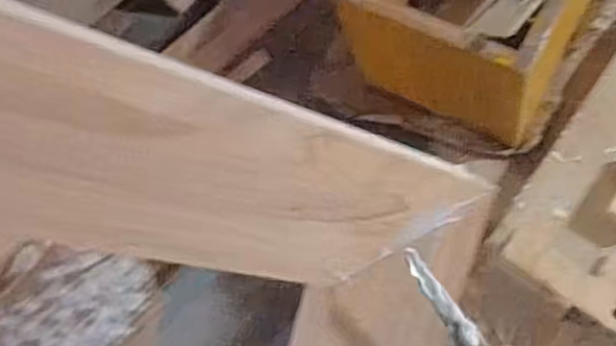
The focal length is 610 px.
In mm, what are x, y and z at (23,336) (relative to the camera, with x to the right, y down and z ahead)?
(-263, 157, 664)

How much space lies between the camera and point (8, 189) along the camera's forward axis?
7.25 inches

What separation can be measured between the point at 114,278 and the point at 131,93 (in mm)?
513

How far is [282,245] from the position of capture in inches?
8.29

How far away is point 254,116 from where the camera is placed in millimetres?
194

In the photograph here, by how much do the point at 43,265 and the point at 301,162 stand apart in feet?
1.840

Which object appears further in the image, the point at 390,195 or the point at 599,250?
the point at 599,250

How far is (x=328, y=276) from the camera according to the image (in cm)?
21.9

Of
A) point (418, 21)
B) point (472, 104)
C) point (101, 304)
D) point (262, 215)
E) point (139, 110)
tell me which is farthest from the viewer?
point (101, 304)

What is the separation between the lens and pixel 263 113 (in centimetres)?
19.5

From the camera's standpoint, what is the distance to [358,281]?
223 millimetres

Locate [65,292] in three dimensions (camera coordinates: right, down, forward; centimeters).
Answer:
(-22.7, 11.6, 66.3)

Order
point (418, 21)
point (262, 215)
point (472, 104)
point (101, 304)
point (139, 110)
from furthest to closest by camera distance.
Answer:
point (101, 304)
point (472, 104)
point (418, 21)
point (262, 215)
point (139, 110)

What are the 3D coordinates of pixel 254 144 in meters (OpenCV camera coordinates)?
(-0.015, -0.009, 0.197)

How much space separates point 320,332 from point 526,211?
370 millimetres

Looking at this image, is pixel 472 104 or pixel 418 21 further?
pixel 472 104

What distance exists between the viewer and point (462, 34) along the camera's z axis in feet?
1.529

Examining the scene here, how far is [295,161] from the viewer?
0.662 ft

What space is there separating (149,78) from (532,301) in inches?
16.86

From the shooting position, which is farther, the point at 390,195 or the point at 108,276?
the point at 108,276

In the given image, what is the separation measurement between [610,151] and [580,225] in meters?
0.081

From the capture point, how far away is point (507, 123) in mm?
521

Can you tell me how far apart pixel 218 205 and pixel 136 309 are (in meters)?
0.481
